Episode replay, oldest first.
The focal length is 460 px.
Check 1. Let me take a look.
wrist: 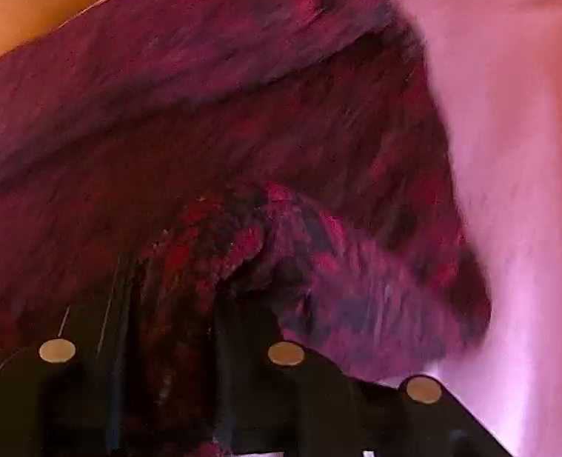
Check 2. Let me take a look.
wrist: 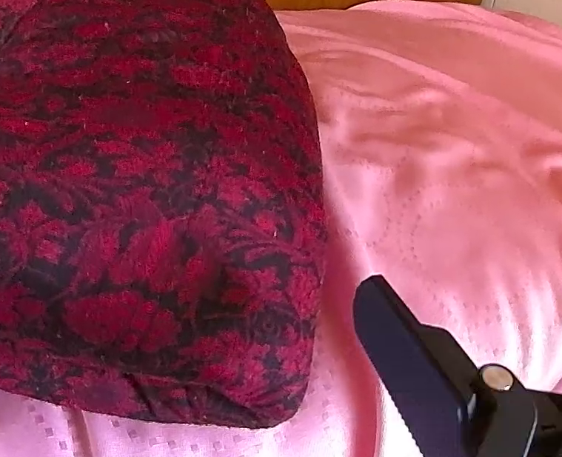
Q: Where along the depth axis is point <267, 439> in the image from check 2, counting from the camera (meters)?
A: 0.188m.
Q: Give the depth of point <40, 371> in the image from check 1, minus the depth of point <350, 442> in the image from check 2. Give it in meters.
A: -0.125m.
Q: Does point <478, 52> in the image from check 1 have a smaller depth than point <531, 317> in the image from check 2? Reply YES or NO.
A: YES.
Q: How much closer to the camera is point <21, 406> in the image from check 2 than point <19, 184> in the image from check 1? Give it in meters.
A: 0.157m.
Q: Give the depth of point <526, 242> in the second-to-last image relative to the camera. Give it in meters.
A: 0.167m.
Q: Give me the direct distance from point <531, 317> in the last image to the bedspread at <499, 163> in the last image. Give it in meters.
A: 0.172m.
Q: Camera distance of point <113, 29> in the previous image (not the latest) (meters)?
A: 0.278m.
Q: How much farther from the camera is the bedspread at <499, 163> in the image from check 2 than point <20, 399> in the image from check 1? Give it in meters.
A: 0.326m.
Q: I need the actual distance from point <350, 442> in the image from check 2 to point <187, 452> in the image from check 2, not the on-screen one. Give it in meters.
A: 0.073m.
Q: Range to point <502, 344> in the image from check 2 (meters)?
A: 0.249m.
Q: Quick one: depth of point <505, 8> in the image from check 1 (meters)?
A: 0.209m.
